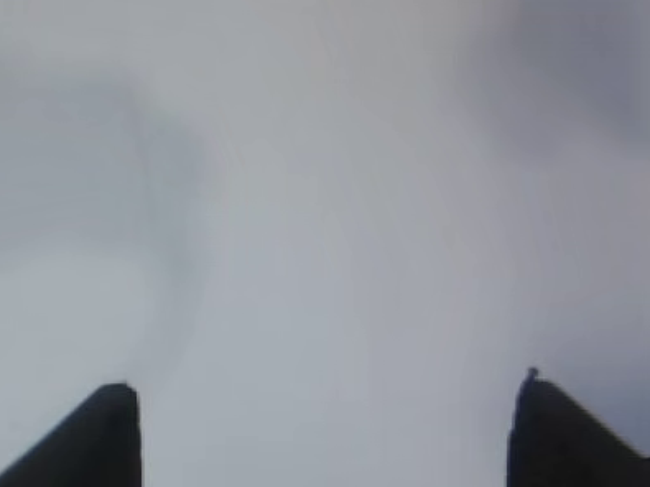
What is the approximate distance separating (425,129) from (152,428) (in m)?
0.16

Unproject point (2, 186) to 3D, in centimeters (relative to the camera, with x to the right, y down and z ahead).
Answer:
(-12.1, -2.1, 30.1)

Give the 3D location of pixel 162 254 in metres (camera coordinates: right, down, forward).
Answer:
(-0.062, 0.004, 0.308)

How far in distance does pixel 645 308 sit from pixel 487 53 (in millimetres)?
119

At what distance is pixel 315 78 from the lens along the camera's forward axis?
30.9cm

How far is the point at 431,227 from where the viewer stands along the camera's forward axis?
0.32 m

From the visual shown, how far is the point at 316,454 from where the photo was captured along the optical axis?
0.32 metres

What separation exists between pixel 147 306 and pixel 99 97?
81mm

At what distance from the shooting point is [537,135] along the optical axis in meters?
0.32

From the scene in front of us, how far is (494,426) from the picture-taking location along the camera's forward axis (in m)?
0.32

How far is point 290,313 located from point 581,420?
0.21 m

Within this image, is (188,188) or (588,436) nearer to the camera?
(588,436)

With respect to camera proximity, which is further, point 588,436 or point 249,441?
point 249,441

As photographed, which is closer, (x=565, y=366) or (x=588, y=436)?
(x=588, y=436)

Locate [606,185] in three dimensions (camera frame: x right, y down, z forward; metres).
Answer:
(0.111, -0.023, 0.322)

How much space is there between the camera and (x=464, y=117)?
0.32 meters

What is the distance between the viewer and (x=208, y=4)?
0.30 meters

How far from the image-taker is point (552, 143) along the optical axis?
1.047 feet

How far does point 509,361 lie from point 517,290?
2.8 cm

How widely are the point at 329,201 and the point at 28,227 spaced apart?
0.11 metres

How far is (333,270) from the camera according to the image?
314 millimetres
